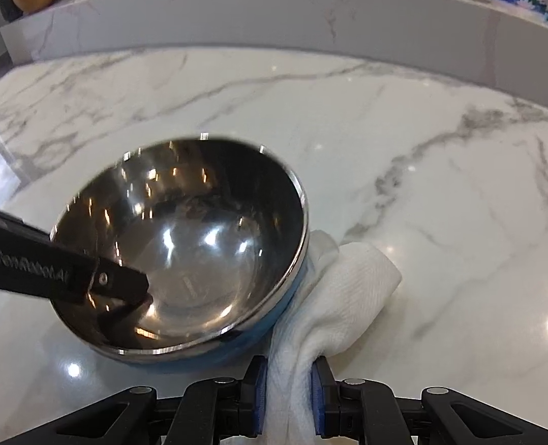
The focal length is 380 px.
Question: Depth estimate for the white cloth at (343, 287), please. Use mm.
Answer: About 146 millimeters

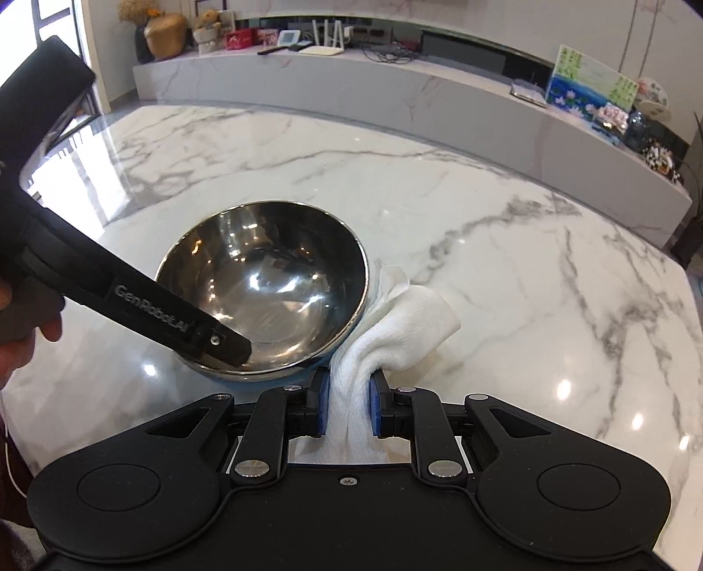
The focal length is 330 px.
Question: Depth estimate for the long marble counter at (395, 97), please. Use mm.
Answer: About 1201 millimeters

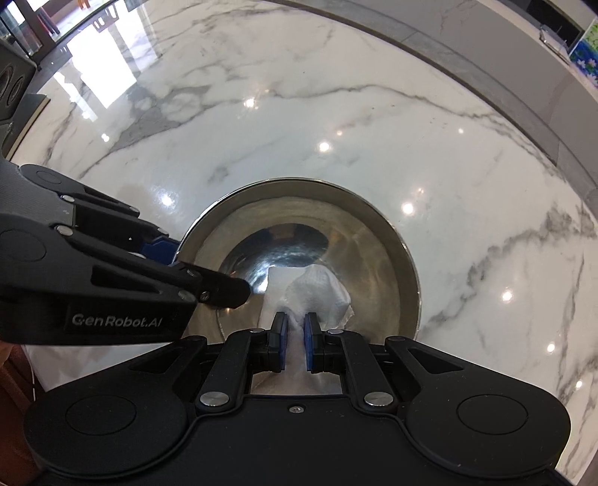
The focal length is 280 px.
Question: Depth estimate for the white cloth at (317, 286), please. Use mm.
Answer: About 145 millimeters

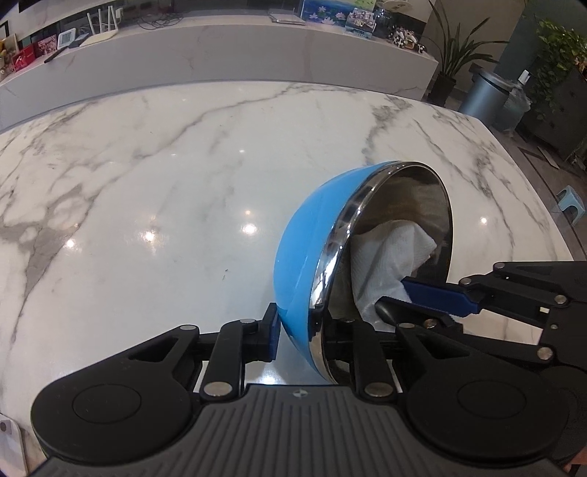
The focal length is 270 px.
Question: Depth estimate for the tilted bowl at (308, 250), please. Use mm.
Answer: About 100 millimeters

